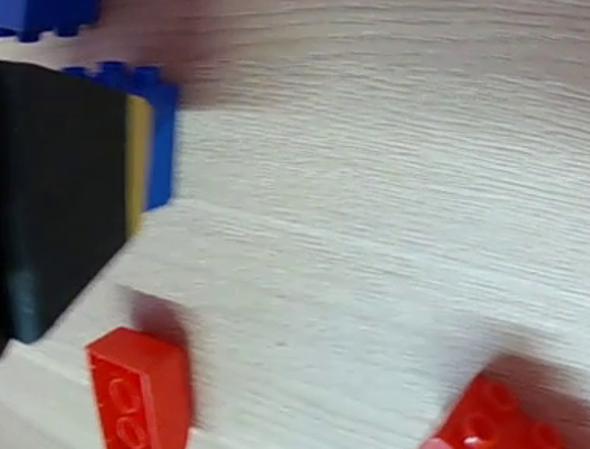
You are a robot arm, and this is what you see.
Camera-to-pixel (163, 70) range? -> approximately 195 millimeters
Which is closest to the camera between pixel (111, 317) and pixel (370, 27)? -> pixel (370, 27)
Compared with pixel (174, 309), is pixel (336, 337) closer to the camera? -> yes
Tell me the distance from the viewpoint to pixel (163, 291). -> approximately 221 millimeters
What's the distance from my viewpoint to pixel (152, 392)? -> approximately 206 millimeters
